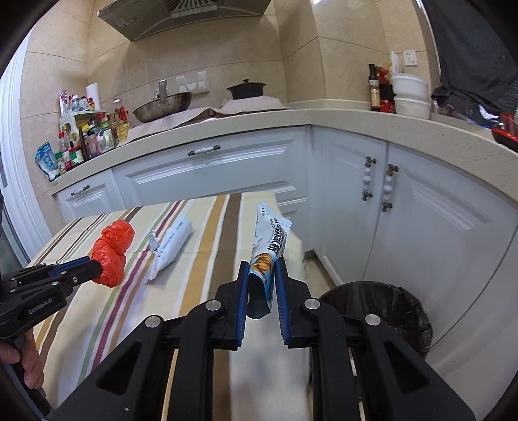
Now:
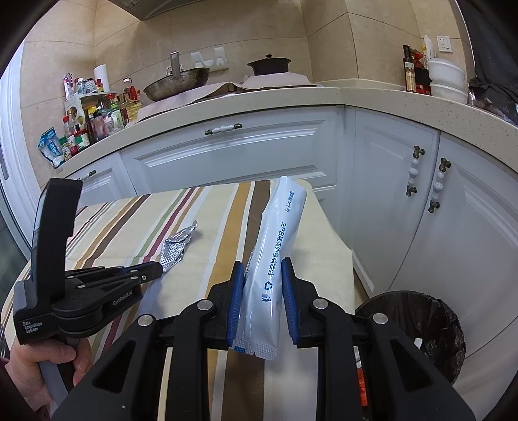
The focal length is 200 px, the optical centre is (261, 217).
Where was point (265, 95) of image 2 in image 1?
[242, 119]
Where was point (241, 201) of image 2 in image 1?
[218, 210]
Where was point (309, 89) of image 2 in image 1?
[280, 113]
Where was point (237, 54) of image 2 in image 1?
[219, 77]
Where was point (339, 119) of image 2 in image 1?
[307, 138]
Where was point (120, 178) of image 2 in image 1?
[112, 194]
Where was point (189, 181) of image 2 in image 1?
[174, 196]
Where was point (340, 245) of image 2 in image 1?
[292, 237]
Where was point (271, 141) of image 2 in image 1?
[246, 160]
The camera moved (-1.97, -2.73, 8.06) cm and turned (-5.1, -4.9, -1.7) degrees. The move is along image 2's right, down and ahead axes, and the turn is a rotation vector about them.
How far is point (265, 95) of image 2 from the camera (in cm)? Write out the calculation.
In image 1: (242, 119)
Lens distortion: too large to triangulate
Depth by eye: about 51.5 cm
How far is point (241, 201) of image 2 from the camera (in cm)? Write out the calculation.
In image 1: (218, 210)
Lens distortion: small
With the camera's turn undone = (218, 210) rotated by (5.1, 4.9, 1.7) degrees = (236, 191)
Disparity in y = 191 - 201 = -10 px
Pixels from centre = 191 - 217 = -26 px
Depth = (focal length * move down - pixels from centre * move ahead) / disparity = (200 * (-2.73) - (-26) * 8.06) / (-10) = (-546 - (-209.56)) / (-10) = -336.44 / (-10) = 33.6 cm
